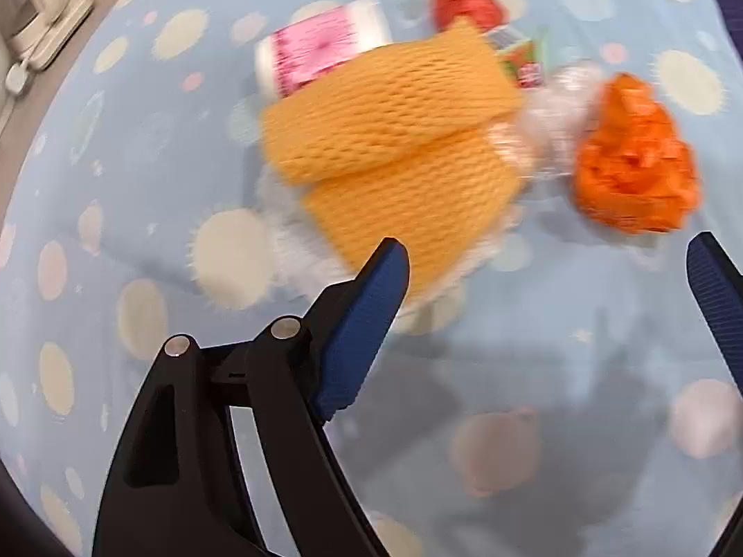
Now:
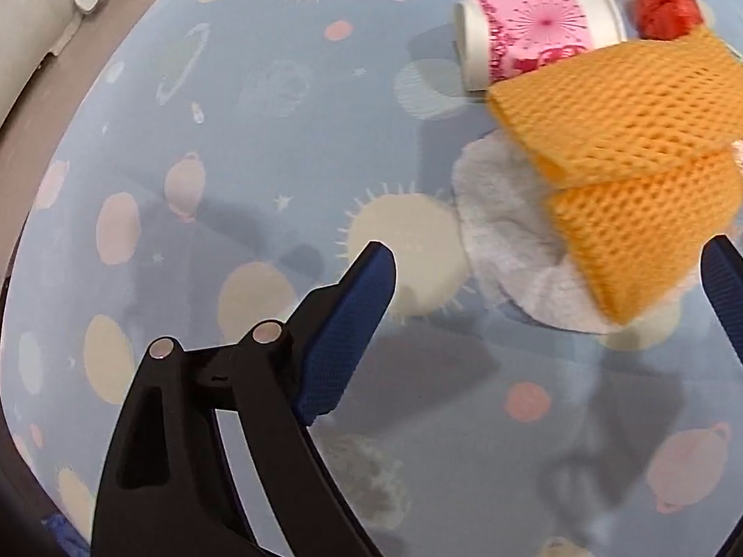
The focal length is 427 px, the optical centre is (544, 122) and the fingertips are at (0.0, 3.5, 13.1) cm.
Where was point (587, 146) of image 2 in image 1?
[298, 148]
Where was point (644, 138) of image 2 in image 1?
[355, 134]
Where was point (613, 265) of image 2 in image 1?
[358, 251]
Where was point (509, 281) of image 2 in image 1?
[305, 274]
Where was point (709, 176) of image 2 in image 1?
[453, 161]
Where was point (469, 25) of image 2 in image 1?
[261, 60]
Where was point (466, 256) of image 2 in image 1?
[273, 256]
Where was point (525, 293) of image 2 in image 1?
[314, 284]
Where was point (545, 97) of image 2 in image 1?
[293, 111]
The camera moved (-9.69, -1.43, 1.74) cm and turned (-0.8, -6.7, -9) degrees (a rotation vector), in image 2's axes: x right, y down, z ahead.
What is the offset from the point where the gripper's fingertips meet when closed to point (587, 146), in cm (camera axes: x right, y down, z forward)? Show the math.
Match in image 1: (298, 148)
Lens distortion: too large to triangulate
Depth by eye: about 14.9 cm
Right of the camera = (x - centre x) * depth / focal length = (587 - 544) * 14.9 / 427 = 1.5 cm
Down from the camera = (y - centre y) * depth / focal length = (146 - 122) * 14.9 / 427 = 0.8 cm
From the fingertips = (right, down, depth) - fingertips = (1.5, 0.8, 14.9) - (0.0, 3.5, 13.1) = (1.5, -2.7, 1.8) cm
If I closed now, would that point be between the fingertips? no
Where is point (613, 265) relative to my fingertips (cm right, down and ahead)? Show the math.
Match in image 1: (358, 251)
Lens distortion: too large to triangulate
Depth by eye: about 16.3 cm
Right of the camera: about 2.8 cm
Down from the camera: about 5.7 cm
From the fingertips = (right, down, depth) - fingertips = (2.8, 5.7, 16.3) - (0.0, 3.5, 13.1) = (2.8, 2.2, 3.2) cm
If I closed now, would that point be between the fingertips? no
